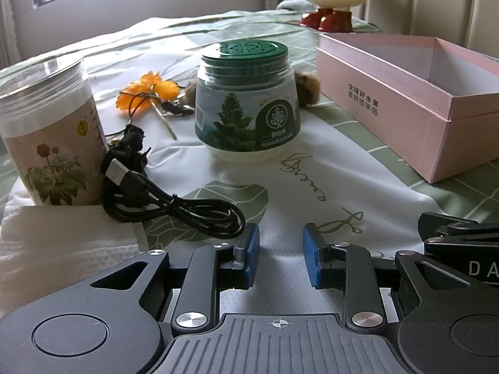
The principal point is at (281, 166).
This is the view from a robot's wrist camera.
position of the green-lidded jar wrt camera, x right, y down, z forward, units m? (-0.021, -0.032, 0.199)
